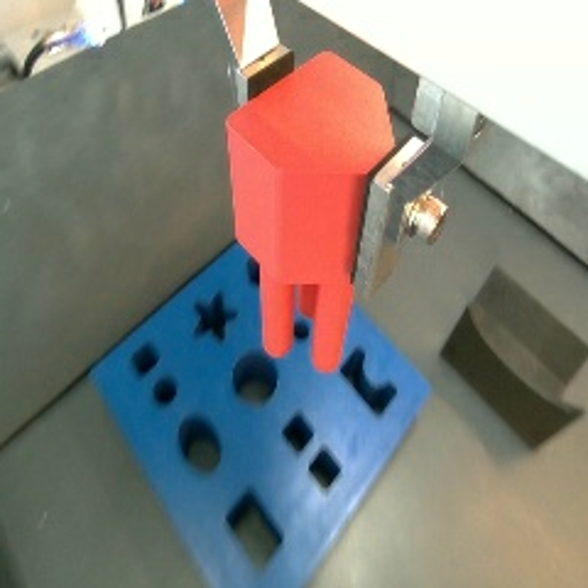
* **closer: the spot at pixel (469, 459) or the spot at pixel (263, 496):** the spot at pixel (263, 496)
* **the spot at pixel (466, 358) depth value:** 41.1 centimeters
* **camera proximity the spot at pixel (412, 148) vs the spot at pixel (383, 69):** the spot at pixel (412, 148)
